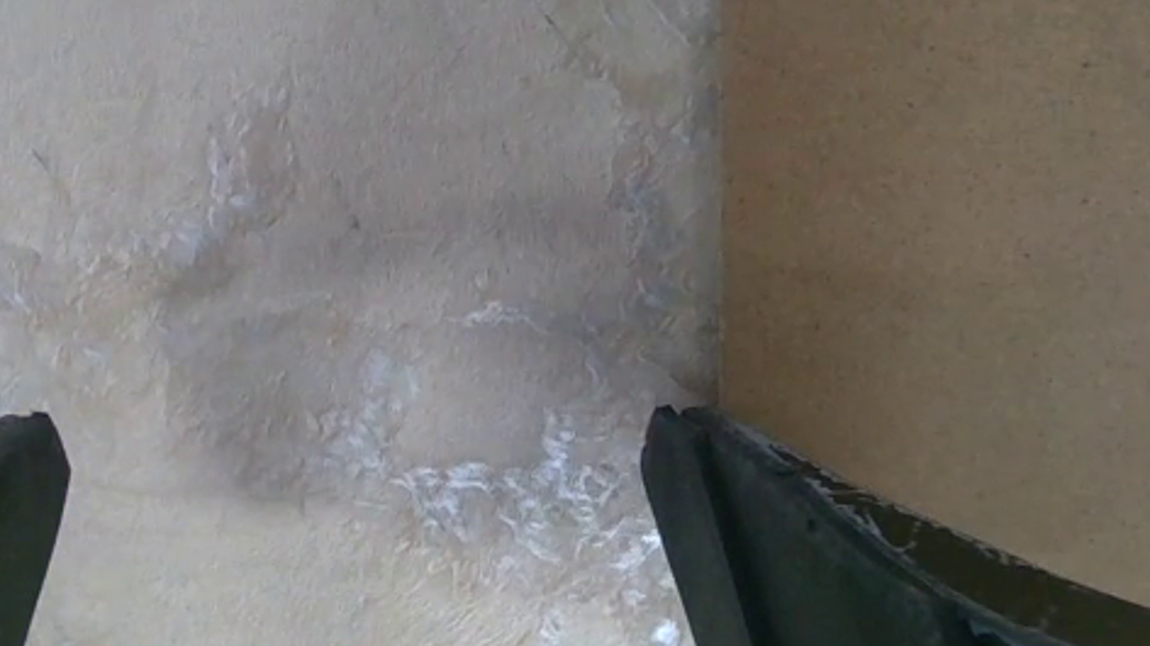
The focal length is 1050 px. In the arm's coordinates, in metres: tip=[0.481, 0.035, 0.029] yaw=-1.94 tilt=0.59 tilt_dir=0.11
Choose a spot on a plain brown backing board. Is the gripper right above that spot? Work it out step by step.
Plain brown backing board: pixel (1082, 84)
Spot straight below the gripper: (402, 386)
Gap right in the picture ≈ 0.085 m
Gap up in the picture ≈ 0.051 m
Picture right, in the arm's axes = (cos(yaw), sin(yaw)) = (cos(-1.94), sin(-1.94)) = (-0.361, -0.933)
Picture up, in the arm's axes = (-sin(yaw), cos(yaw)) = (0.933, -0.361)
Move = gap right × picture right + gap up × picture up = 0.085 × (-0.361, -0.933) + 0.051 × (0.933, -0.361) = (0.017, -0.098) m
Target = tip + move = (0.481, 0.035) + (0.017, -0.098) = (0.498, -0.063) m
Distance to move = √(0.017² + (-0.098)²) = 0.099 m
Lined up (within 0.02 m)? 0.099 ≥ 0.02, so no
